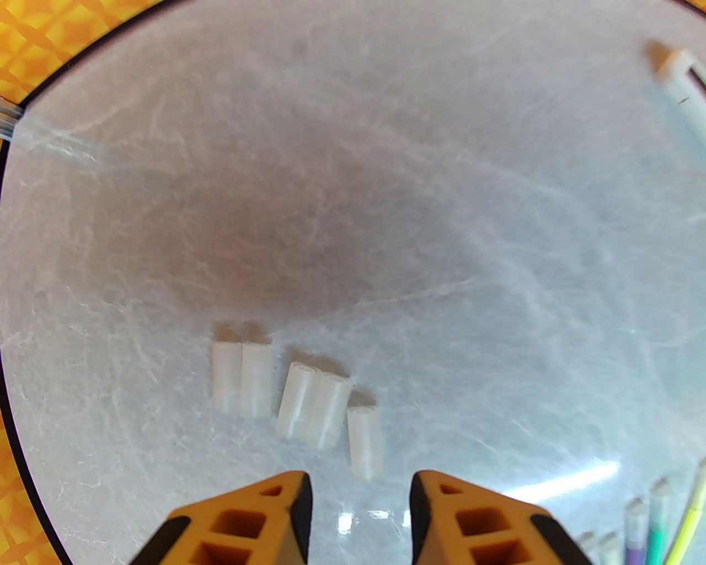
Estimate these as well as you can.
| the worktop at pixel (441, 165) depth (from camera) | 17.3 cm |
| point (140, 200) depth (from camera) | 19.7 cm |
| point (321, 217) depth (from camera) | 18.1 cm |
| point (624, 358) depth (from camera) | 15.8 cm |
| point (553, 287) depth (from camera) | 16.5 cm |
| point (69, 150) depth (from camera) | 21.1 cm |
